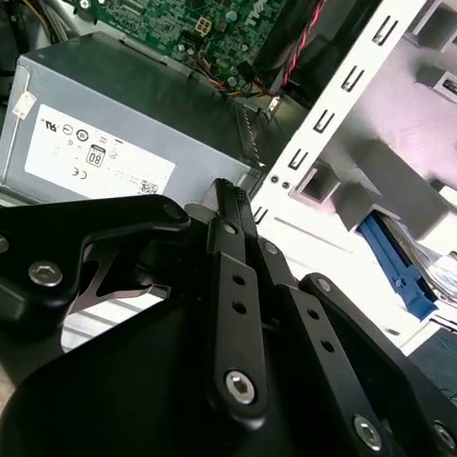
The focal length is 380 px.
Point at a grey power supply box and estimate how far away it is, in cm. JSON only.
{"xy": [106, 123], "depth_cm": 20.0}
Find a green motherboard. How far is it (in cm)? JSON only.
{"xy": [228, 29], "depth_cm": 29.6}
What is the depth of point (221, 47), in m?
0.304
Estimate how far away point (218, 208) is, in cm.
13.6
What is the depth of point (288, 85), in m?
0.187
